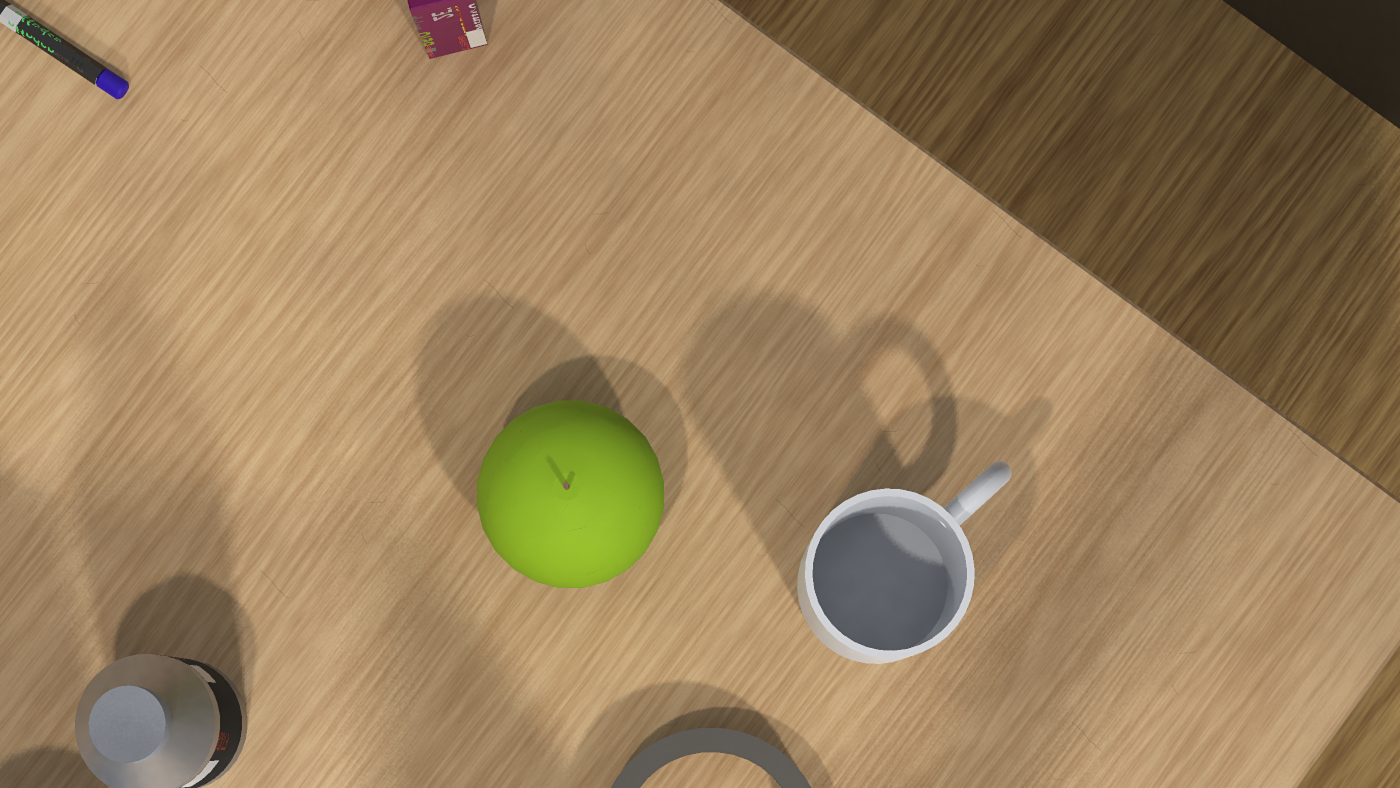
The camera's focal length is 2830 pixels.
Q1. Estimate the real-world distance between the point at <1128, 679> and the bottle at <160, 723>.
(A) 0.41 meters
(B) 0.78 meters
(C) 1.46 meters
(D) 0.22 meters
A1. (A) 0.41 meters

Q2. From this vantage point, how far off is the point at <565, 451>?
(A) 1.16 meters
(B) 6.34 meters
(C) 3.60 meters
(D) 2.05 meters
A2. (A) 1.16 meters

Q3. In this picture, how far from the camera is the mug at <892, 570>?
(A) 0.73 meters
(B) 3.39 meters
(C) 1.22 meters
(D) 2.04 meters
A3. (C) 1.22 meters

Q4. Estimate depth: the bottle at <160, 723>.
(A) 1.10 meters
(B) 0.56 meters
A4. (A) 1.10 meters

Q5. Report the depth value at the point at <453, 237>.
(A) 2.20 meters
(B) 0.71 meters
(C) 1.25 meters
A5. (C) 1.25 meters

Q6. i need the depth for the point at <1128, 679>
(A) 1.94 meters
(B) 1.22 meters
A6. (B) 1.22 meters

